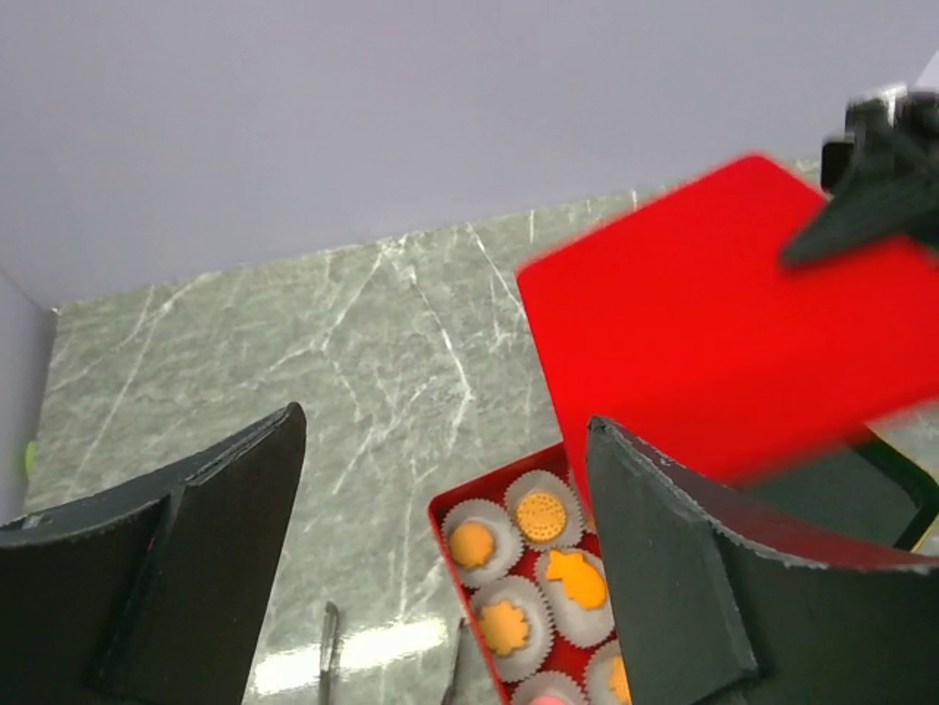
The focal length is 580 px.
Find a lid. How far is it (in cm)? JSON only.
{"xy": [741, 363], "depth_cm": 28.3}
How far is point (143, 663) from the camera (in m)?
0.078
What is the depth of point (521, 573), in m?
0.521
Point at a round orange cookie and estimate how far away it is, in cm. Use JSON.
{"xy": [539, 513], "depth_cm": 54.5}
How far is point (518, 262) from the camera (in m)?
0.743
